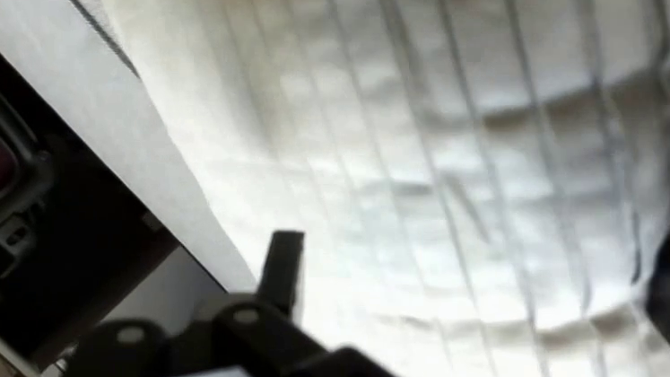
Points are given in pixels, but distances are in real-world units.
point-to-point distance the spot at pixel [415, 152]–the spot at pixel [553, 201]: 3.5 centimetres.
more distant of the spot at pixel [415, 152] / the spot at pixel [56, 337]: The spot at pixel [56, 337].
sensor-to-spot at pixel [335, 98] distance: 16.9 centimetres.
